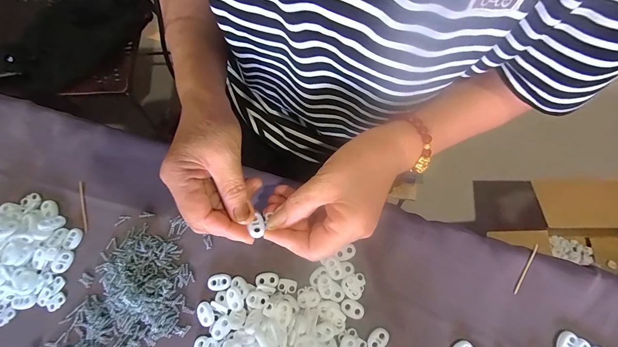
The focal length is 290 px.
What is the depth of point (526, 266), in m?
0.29
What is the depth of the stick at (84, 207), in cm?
31.8
